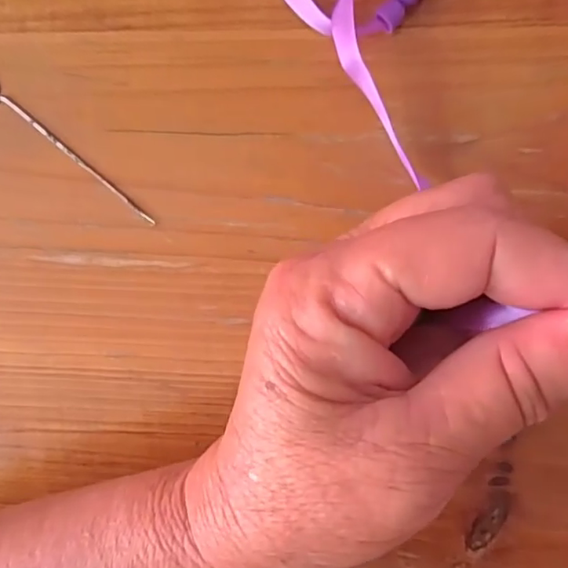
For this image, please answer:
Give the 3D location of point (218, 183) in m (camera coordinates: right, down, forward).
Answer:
(-0.024, -0.036, 0.203)

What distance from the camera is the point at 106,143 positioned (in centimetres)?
20.7

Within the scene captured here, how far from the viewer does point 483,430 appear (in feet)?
0.360

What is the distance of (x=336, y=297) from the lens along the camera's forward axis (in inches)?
4.47

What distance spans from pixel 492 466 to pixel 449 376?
0.107m

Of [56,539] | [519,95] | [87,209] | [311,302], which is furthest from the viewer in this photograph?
[87,209]

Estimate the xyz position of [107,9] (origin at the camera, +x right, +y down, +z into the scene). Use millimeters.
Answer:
(-63, -98, 205)

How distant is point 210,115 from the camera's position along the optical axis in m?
0.201

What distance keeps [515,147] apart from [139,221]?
13.8cm

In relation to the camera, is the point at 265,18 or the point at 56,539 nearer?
the point at 56,539

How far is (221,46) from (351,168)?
63mm

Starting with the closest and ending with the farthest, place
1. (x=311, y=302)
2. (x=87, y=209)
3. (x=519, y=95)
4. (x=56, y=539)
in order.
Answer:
(x=311, y=302), (x=56, y=539), (x=519, y=95), (x=87, y=209)

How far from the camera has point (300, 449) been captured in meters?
0.112

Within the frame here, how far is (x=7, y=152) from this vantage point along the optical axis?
0.212 metres

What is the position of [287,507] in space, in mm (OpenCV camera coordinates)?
(1, 50, 116)

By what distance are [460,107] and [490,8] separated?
3.4cm

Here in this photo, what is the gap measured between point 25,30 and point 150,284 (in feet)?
0.335

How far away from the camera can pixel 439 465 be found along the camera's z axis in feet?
0.353

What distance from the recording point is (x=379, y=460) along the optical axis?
10.8 cm

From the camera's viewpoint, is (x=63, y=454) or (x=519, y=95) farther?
(x=63, y=454)

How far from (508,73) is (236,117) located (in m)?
0.096

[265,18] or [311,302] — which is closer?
[311,302]

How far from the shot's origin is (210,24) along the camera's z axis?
200 mm
